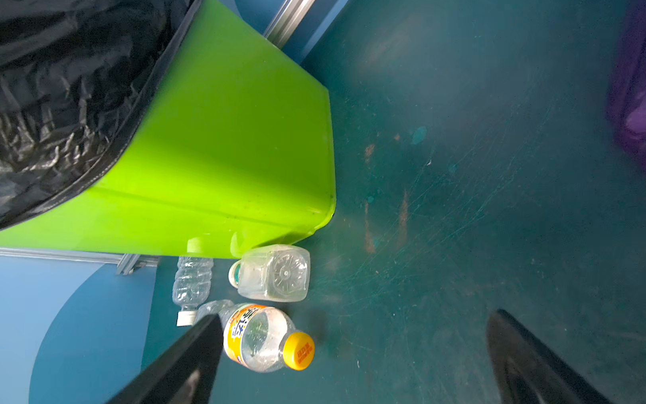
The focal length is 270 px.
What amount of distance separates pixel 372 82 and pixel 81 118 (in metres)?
0.296

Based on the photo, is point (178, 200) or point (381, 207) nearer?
point (178, 200)

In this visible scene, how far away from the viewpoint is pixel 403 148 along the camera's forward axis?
0.286 meters

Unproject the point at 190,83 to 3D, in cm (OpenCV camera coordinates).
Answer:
(-11.9, -10.2, 24.8)

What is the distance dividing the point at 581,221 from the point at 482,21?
0.200 m

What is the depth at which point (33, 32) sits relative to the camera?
17.0 centimetres

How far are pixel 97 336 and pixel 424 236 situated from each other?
0.903 meters

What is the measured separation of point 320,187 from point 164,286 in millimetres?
690

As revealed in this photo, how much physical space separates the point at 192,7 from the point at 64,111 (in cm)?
16.0

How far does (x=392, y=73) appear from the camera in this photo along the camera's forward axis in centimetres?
32.5

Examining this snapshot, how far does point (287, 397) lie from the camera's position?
340 mm

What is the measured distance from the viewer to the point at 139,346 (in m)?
0.816

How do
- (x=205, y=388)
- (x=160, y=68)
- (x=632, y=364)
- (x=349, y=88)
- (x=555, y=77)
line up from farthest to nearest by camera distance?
(x=349, y=88), (x=160, y=68), (x=555, y=77), (x=632, y=364), (x=205, y=388)

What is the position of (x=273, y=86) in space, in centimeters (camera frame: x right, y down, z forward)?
(-5.9, -13.7, 33.1)

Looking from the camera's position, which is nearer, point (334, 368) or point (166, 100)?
point (166, 100)

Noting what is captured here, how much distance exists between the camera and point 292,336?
29.1 cm

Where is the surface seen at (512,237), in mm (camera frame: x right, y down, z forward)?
(142, 24, 192)

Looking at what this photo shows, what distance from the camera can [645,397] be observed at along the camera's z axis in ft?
0.443

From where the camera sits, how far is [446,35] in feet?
0.896

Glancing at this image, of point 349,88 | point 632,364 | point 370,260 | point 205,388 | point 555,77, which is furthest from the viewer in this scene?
point 349,88

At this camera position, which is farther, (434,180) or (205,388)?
(434,180)

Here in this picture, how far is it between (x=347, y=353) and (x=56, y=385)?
0.789m

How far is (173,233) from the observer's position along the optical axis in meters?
0.319
